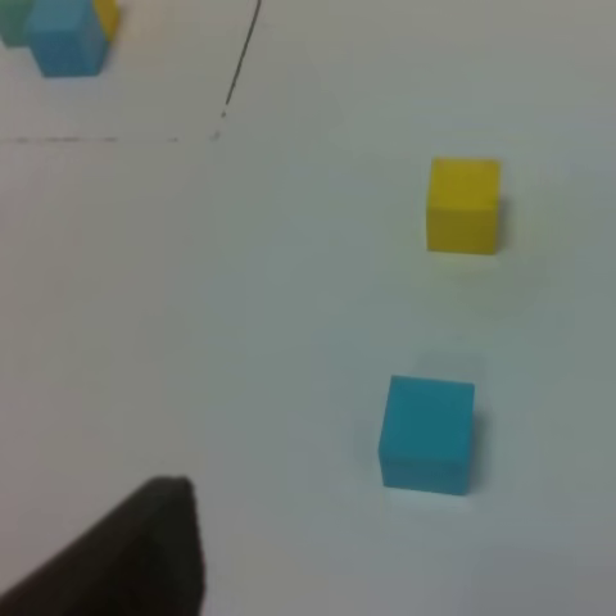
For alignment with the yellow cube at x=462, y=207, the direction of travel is right.
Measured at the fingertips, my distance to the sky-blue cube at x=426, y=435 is 22 centimetres.
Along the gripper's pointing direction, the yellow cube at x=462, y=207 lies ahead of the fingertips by 32 centimetres.
